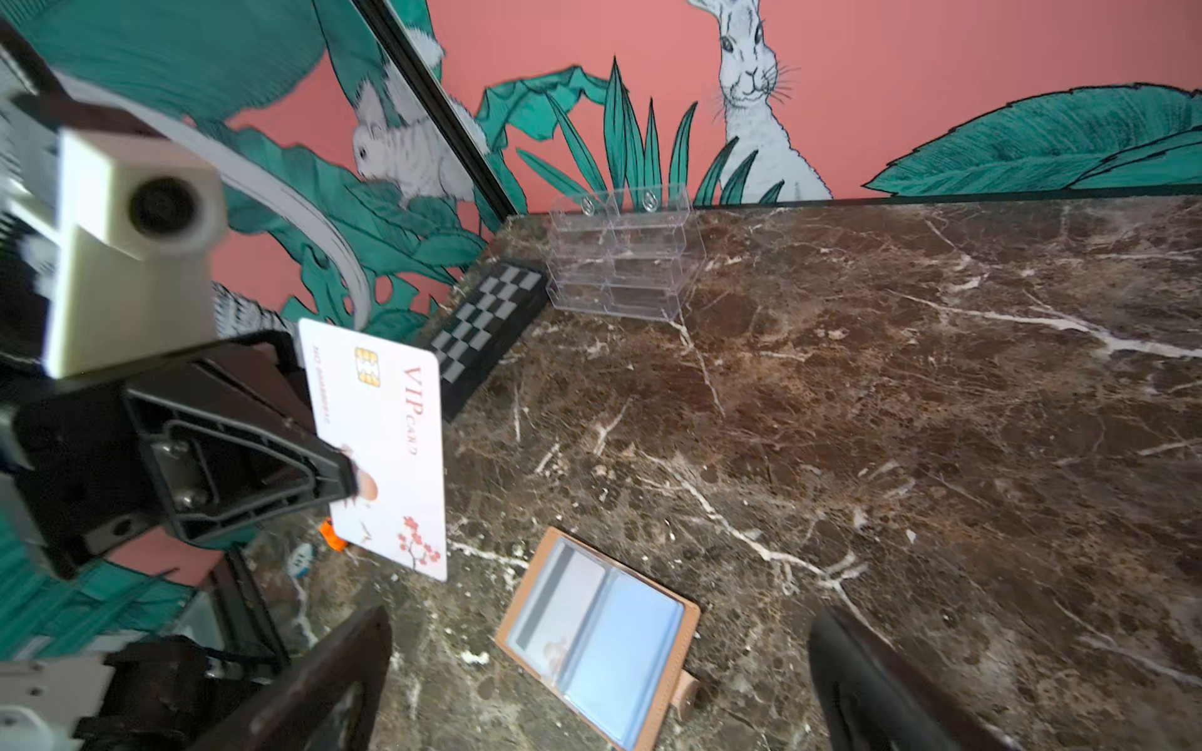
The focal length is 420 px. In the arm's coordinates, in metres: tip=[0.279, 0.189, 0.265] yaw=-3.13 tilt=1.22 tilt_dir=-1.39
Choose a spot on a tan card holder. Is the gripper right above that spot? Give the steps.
Tan card holder: at (673, 670)
Where the gripper would land: (759, 727)
Error right in the image ~ -0.051 m
Error up in the image ~ 0.033 m
Image right, in the arm's axes = (cos(yaw), sin(yaw)) = (cos(-3.13), sin(-3.13)) = (-1.000, -0.012)
Image up, in the arm's axes = (-sin(yaw), cos(yaw)) = (0.012, -1.000)
Move = error right * image right + error up * image up = -0.051 * (-1.000, -0.012) + 0.033 * (0.012, -1.000) = (0.051, -0.032) m
Target = tip + move = (0.279, 0.189) + (0.051, -0.032) = (0.330, 0.157) m
Distance to move = sqrt(0.051**2 + (-0.032)**2) = 0.060 m
Lined up (within 0.02 m)? 0.060 >= 0.02, so no
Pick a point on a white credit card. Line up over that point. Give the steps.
White credit card: at (384, 429)
Where the gripper would land: (759, 727)
Error right in the image ~ -0.068 m
Error up in the image ~ 0.061 m
Image right, in the arm's axes = (cos(yaw), sin(yaw)) = (cos(-3.13), sin(-3.13)) = (-1.000, -0.012)
Image up, in the arm's axes = (-sin(yaw), cos(yaw)) = (0.012, -1.000)
Move = error right * image right + error up * image up = -0.068 * (-1.000, -0.012) + 0.061 * (0.012, -1.000) = (0.069, -0.060) m
Target = tip + move = (0.279, 0.189) + (0.069, -0.060) = (0.348, 0.129) m
Distance to move = sqrt(0.069**2 + (-0.060)**2) = 0.091 m
Lined up before the move (within 0.02 m)? 0.091 >= 0.02, so no
